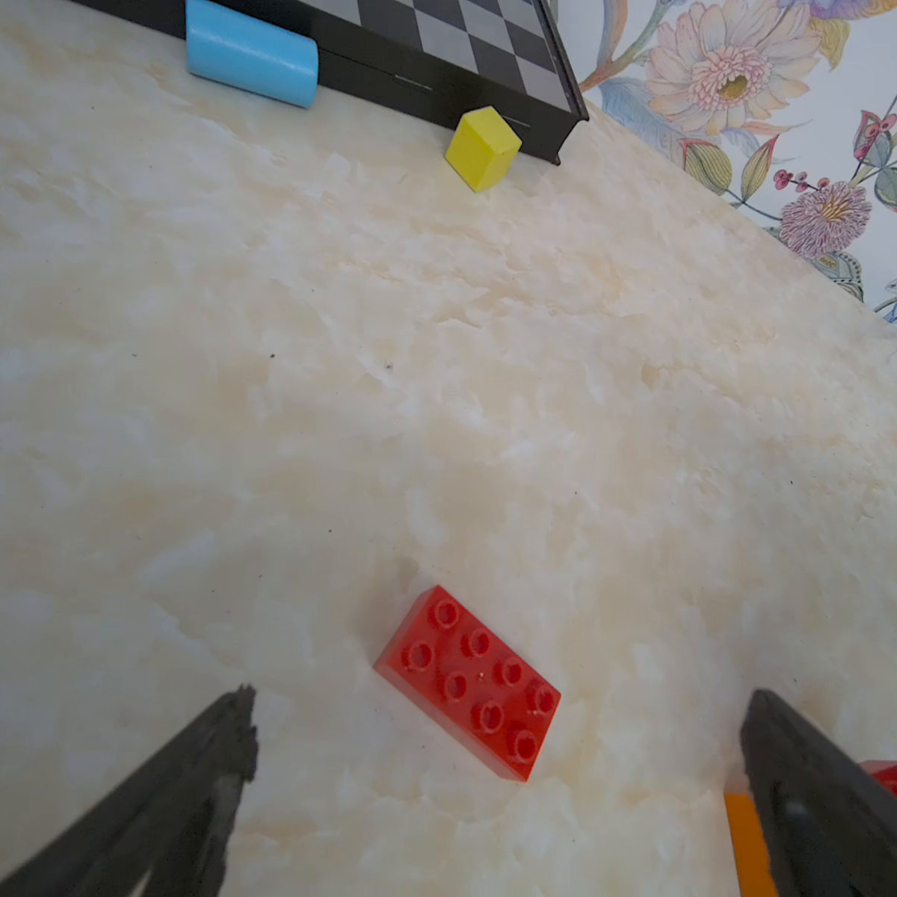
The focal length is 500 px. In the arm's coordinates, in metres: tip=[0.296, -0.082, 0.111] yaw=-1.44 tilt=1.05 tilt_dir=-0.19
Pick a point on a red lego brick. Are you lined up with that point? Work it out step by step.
Red lego brick: at (445, 661)
Spot straight below the gripper: (361, 728)
Offset right in the picture ≈ 0.022 m
Offset up in the picture ≈ 0.019 m
Picture right, in the arm's axes = (cos(yaw), sin(yaw)) = (cos(-1.44), sin(-1.44)) = (0.130, -0.991)
Picture up, in the arm's axes = (-sin(yaw), cos(yaw)) = (0.991, 0.130)
Move = offset right * picture right + offset up * picture up = 0.022 * (0.130, -0.991) + 0.019 * (0.991, 0.130) = (0.022, -0.019) m
Goal = tip + move = (0.296, -0.082) + (0.022, -0.019) = (0.318, -0.101) m
Length of the move = sqrt(0.022^2 + (-0.019)^2) = 0.029 m
Lined up (within 0.02 m)? 0.029 >= 0.02, so no
